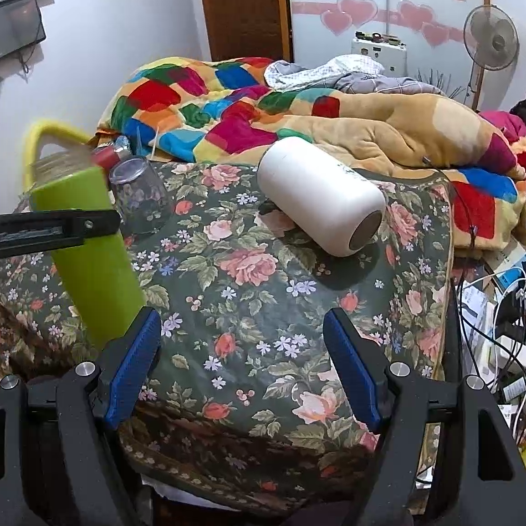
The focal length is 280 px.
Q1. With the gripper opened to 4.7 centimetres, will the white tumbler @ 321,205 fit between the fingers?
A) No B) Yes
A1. A) No

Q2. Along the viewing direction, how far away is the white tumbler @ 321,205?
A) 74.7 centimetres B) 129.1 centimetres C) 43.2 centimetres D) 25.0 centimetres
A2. D) 25.0 centimetres

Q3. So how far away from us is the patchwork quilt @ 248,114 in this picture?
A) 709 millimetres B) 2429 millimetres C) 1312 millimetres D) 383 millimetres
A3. A) 709 millimetres

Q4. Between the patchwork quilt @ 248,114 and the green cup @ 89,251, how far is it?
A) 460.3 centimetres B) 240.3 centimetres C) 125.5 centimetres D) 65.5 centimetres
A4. D) 65.5 centimetres

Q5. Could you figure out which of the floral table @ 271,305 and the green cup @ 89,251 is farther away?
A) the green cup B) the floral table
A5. B) the floral table

